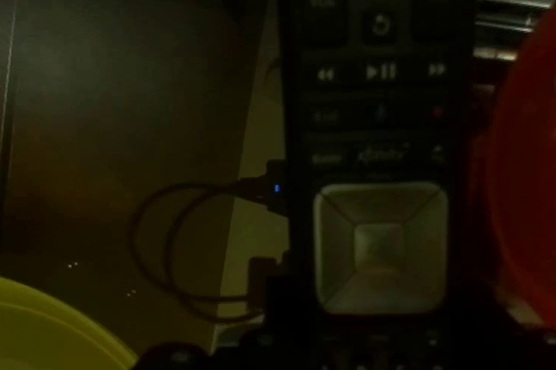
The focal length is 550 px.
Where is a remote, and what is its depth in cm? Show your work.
Position in the image: (381, 247)
Opposite edges: (287, 199), (460, 199)
Apparent size = 460 - 287 = 173 px
Physical size ≈ 4.4 cm
Depth = focal length × physical size / apparent size = 550 × 4.4 / 173 = 14.0 cm
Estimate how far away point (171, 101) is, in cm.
27.9
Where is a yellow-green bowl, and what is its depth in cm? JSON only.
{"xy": [28, 348], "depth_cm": 20.0}
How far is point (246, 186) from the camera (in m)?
0.28
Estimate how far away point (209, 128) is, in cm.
27.8
